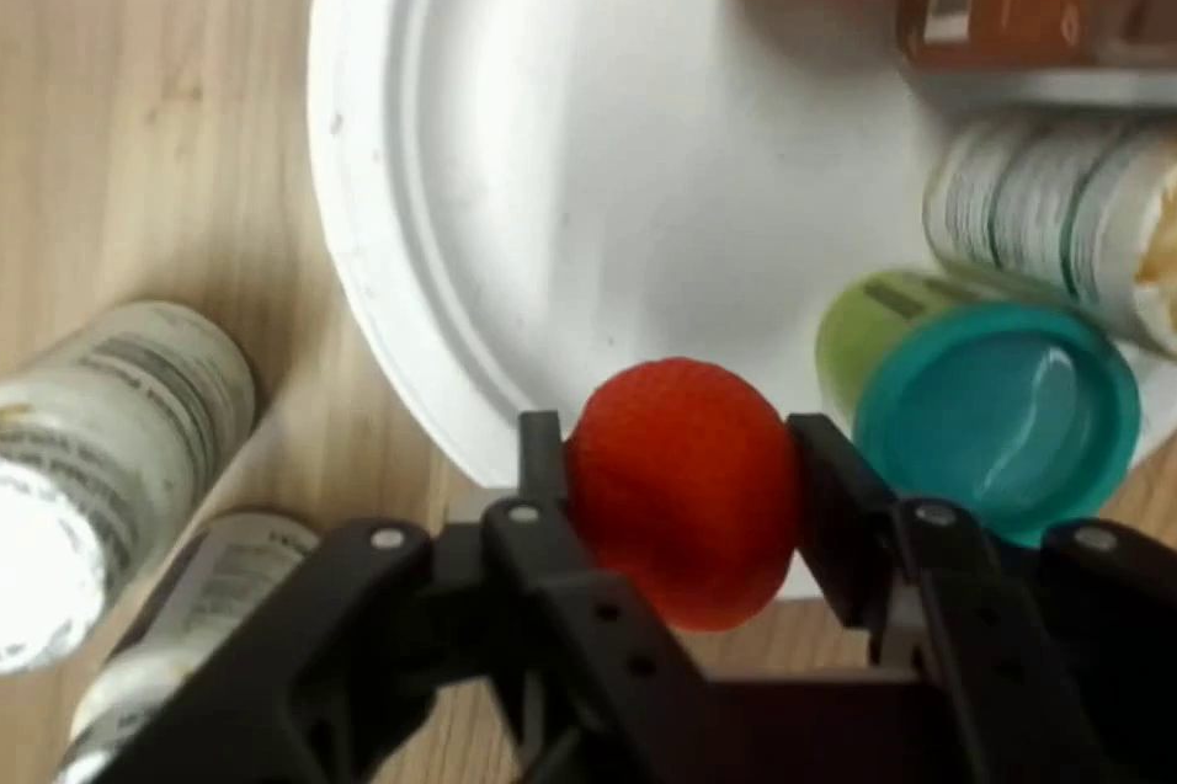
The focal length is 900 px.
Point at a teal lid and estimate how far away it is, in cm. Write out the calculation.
Position in the image: (995, 415)
Opposite edges: (885, 358), (1127, 466)
Apparent span = sqrt((1127 - 885)^2 + (466 - 358)^2) = 265 px
Real span: about 5.0 cm
Distance from the camera = focal length * real span / apparent span = 900 * 5.0 / 265 = 17.0 cm
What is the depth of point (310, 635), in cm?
9.9
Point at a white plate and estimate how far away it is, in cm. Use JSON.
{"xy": [533, 168], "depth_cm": 20.7}
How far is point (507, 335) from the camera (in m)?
0.214
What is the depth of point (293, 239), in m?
0.214
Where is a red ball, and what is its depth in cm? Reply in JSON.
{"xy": [683, 500], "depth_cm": 14.1}
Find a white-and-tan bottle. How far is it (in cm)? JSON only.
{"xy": [1087, 225], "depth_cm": 14.9}
